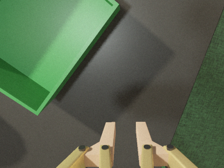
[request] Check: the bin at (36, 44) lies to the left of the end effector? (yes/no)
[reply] yes
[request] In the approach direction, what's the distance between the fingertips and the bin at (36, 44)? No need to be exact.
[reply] 134 mm
